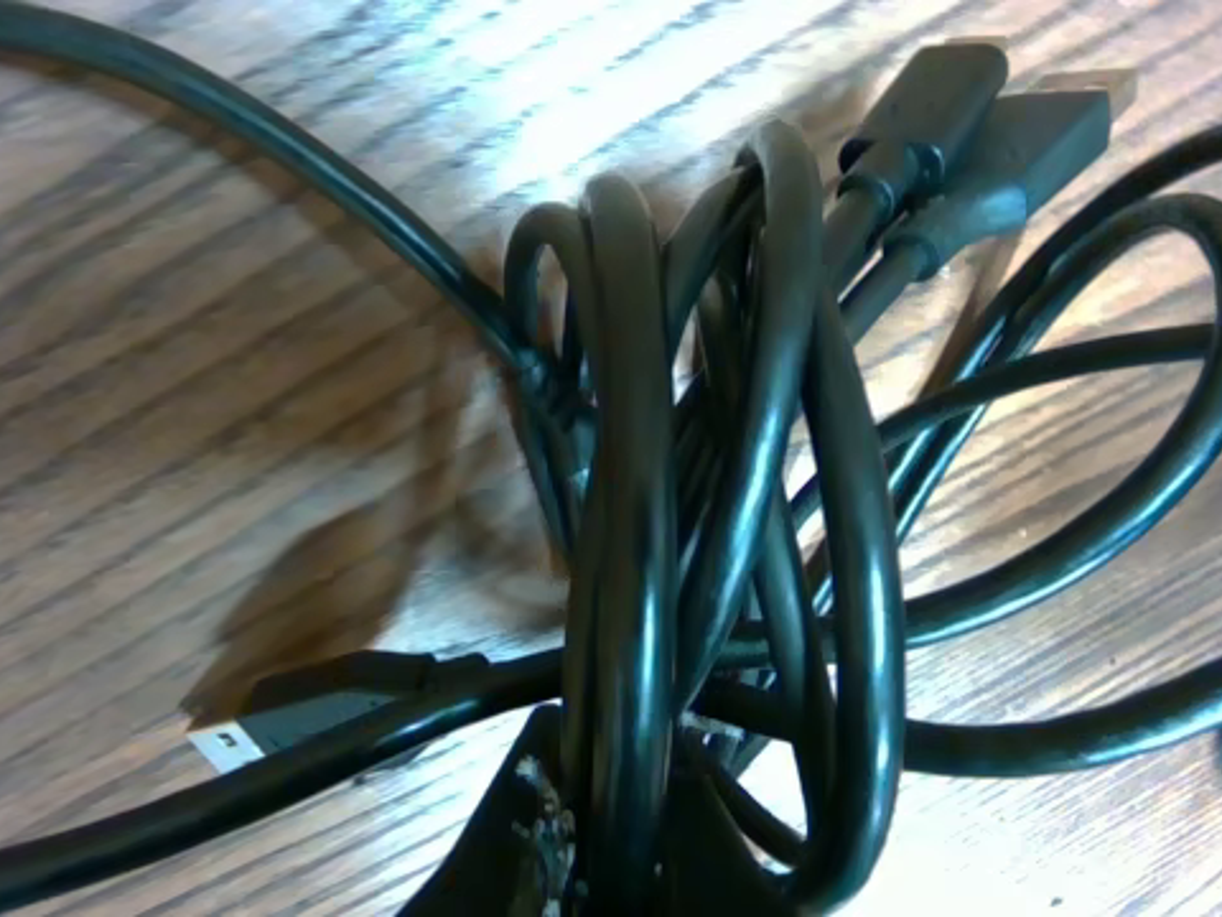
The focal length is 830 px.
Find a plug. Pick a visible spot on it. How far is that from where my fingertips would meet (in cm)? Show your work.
Where the fingertips would meet: at (612, 752), depth ~ 9.5 cm
Plug: at (1039, 141), depth ~ 11.1 cm
Ahead = object depth - fingertip depth = 11.1 - 9.5 = 1.6 cm
Right of the fingertips ~ 5.7 cm
Down from the fingertips ~ -7.7 cm
Straight-line distance = sqrt(ahead**2 + right**2 + down**2) = sqrt(1.6**2 + 5.7**2 + (-7.7)**2) = 9.7 cm
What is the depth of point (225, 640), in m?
0.121
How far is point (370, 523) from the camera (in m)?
0.122
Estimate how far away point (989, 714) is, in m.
0.172
